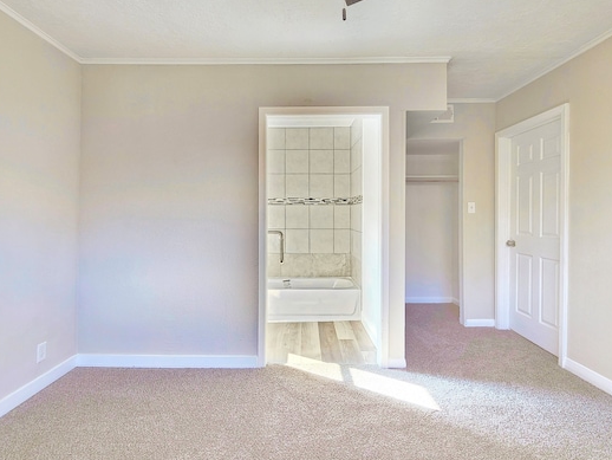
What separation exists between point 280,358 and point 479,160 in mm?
2817

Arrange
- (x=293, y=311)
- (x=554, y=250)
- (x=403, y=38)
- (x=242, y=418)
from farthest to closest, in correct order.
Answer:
(x=293, y=311)
(x=554, y=250)
(x=403, y=38)
(x=242, y=418)

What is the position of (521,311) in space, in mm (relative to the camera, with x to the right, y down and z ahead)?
(2134, 811, 3448)

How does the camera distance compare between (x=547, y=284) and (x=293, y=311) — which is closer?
(x=547, y=284)

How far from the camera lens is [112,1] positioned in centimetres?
203

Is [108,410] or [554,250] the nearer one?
[108,410]

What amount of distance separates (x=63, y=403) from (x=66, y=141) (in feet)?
5.91

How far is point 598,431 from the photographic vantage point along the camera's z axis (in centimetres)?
189

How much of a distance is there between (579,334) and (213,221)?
2.89 meters

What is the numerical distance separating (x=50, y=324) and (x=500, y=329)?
13.1ft

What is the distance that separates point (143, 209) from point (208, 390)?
143 cm

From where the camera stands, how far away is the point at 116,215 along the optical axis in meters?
2.73

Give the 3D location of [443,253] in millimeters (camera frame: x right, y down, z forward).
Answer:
(1984, 346, 5043)

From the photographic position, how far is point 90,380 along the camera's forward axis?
2.49 m

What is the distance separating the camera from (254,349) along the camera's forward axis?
2734 mm

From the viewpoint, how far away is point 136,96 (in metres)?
2.74

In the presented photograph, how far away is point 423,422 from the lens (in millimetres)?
1960

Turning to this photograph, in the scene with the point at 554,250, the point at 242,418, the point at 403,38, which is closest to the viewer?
the point at 242,418

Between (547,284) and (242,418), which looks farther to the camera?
(547,284)

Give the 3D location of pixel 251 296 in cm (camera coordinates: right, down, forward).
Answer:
(-43, 52, 273)

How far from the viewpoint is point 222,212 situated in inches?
107

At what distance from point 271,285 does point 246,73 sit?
2619 millimetres

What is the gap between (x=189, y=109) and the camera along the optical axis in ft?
8.97
